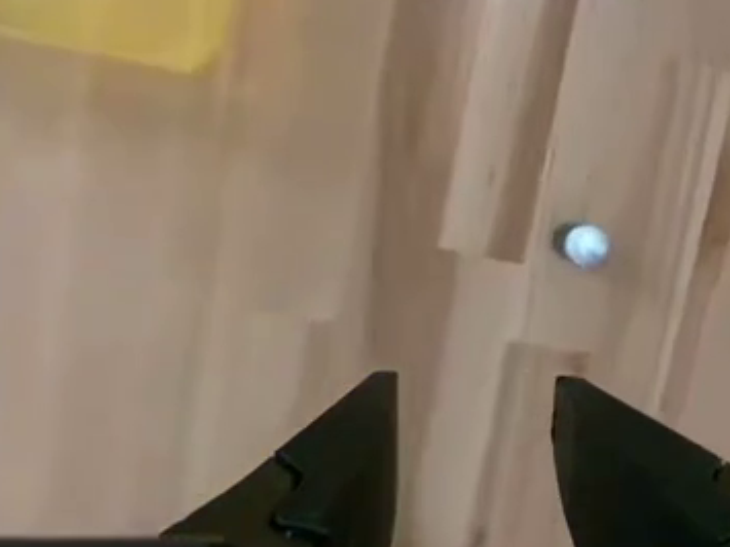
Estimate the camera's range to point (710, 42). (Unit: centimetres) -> 32
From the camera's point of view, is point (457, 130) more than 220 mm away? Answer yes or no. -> yes
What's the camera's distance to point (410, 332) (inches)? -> 13
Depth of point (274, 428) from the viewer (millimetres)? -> 342
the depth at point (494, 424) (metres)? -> 0.34
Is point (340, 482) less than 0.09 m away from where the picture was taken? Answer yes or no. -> yes
